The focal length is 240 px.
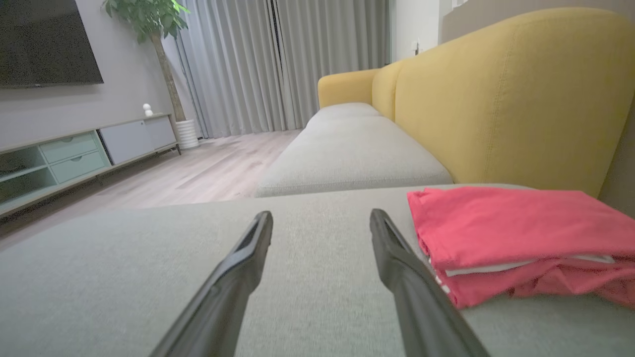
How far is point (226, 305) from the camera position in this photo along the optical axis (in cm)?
6.7

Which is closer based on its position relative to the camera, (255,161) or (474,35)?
(474,35)

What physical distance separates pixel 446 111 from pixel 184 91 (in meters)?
4.027

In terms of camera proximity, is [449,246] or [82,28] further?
[82,28]

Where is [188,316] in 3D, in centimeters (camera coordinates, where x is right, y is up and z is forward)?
(-3.3, -3.0, 6.1)

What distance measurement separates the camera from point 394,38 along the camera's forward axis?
281.1cm

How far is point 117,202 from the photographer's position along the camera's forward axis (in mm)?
1701

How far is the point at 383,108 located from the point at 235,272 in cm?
189.2

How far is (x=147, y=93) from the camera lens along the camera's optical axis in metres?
2.872

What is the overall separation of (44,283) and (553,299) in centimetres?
58.1

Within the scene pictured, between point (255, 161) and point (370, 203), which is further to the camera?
point (255, 161)

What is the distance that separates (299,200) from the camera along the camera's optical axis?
17.74 inches

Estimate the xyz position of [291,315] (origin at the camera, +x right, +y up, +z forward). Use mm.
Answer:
(-24, -107, 222)

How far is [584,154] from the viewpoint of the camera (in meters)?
0.502

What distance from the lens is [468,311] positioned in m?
0.208

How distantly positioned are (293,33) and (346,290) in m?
3.772

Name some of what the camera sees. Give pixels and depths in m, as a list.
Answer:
- garment [516, 233]: 0.223 m
- low media cabinet [74, 153]: 1.740 m

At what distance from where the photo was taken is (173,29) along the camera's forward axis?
2.657m
